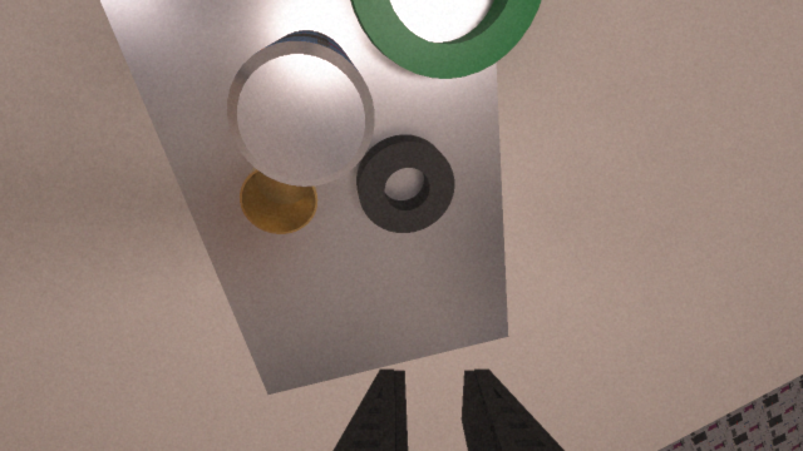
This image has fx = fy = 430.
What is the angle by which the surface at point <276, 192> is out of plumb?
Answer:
90 degrees
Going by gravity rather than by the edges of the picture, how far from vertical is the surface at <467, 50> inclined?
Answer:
90 degrees
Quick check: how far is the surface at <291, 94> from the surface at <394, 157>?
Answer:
14.1cm
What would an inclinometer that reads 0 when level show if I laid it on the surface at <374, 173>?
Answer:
0 degrees
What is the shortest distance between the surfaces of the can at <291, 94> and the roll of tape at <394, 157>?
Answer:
3.5cm
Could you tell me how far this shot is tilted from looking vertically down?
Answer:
28 degrees
